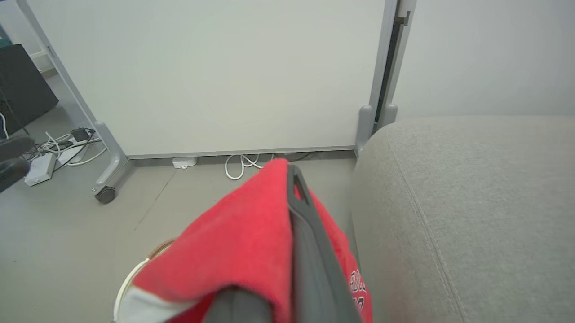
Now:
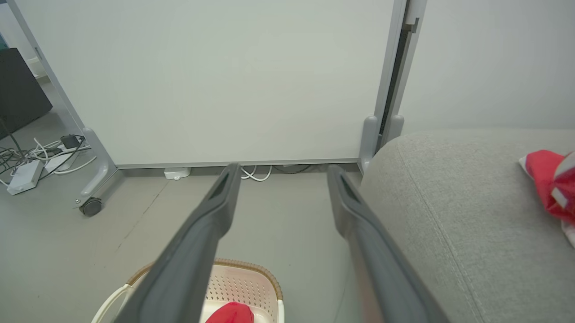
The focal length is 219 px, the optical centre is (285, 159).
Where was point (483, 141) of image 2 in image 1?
[462, 127]
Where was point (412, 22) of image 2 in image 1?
[404, 15]
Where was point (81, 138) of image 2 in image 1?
[91, 131]
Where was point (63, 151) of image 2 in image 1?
[74, 144]
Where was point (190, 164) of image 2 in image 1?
[196, 154]
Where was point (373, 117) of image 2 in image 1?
[368, 107]
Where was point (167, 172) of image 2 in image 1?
[175, 161]
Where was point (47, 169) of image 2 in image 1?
[60, 161]
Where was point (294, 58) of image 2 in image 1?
[292, 51]
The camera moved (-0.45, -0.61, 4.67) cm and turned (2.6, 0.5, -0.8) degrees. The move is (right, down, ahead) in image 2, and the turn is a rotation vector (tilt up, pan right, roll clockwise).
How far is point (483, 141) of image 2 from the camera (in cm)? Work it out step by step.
Same point in image 1: (462, 127)
Lens distortion: too large to triangulate
Depth by eye: about 33.7 cm
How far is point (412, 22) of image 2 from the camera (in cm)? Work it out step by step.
Same point in image 1: (404, 15)
Lens distortion: small
Corrected for the turn = (404, 15) rotated by (-2.6, -0.5, 0.8) degrees = (400, 31)
Parallax in x = 400 - 412 = -12 px
Pixels from centre = 400 - 285 = 115 px
Depth = (focal length * move right - pixels from centre * move ahead) / parallax = (219 * (-0.45) - 115 * 4.67) / (-12) = (-98.55 - 537.05) / (-12) = -635.6 / (-12) = 53.0 cm
